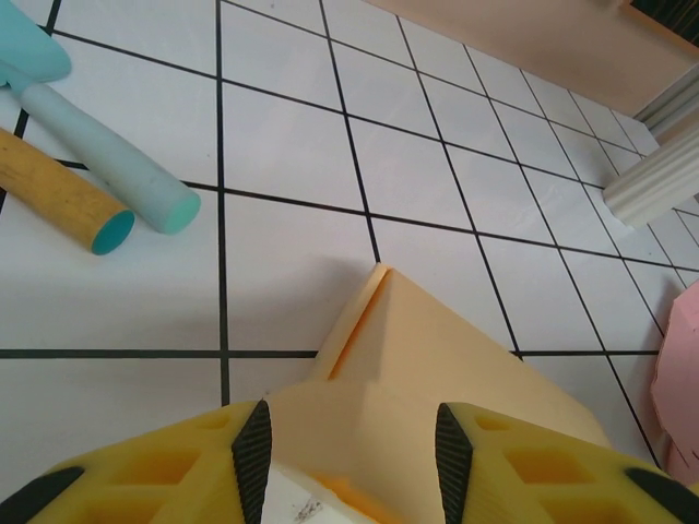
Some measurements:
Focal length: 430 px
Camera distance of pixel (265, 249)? Approximately 246 millimeters
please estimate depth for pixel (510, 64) Approximately 569 millimeters
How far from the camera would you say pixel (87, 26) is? Approximately 270 millimeters
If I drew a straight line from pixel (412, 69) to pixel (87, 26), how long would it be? Approximately 288 millimeters
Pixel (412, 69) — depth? Approximately 437 millimeters
